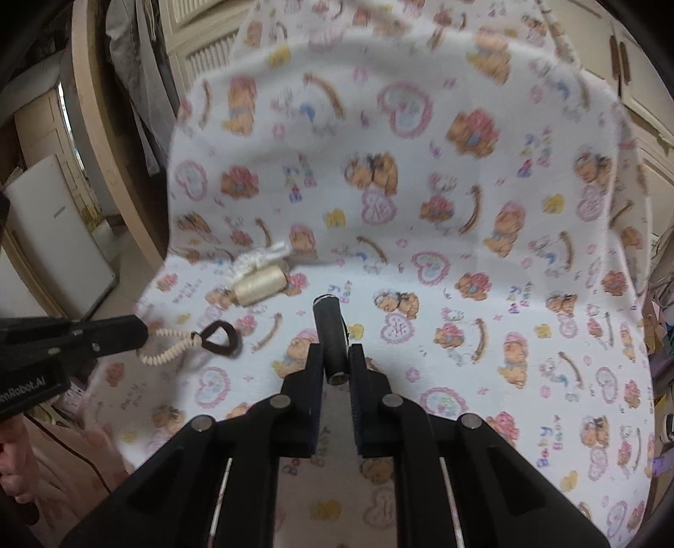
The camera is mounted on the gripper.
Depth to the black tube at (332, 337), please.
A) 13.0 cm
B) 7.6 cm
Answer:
A)
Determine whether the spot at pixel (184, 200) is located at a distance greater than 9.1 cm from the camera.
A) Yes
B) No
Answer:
A)
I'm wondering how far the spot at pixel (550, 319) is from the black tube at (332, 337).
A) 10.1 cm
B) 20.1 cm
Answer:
B)
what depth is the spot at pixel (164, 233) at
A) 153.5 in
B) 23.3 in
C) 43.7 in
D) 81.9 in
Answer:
B)
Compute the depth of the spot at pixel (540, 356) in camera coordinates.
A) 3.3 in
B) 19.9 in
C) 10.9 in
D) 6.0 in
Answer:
D)
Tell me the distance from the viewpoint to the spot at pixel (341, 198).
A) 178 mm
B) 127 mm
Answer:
A)
